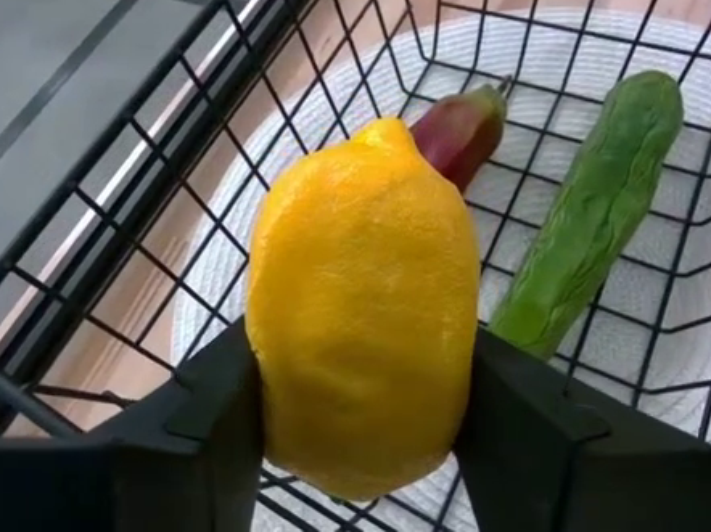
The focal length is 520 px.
**Question:** Discarding the one that sits lower in the picture, which of the cucumber at pixel [607, 193] or the yellow fruit at pixel [361, 322] is kept?
**Answer:** the cucumber

**Question:** In a left-to-right scan of the image, is the cucumber at pixel [607, 193] met before or after the midpoint?
**Answer:** after

**Question:** Always grabbing the leftmost remaining item in view, which of the yellow fruit at pixel [361, 322] or the cucumber at pixel [607, 193] gets picked second?
**Answer:** the cucumber

**Question:** After a quarter turn clockwise of the image, which of the yellow fruit at pixel [361, 322] or the cucumber at pixel [607, 193] lies closer to the left edge?
**Answer:** the yellow fruit

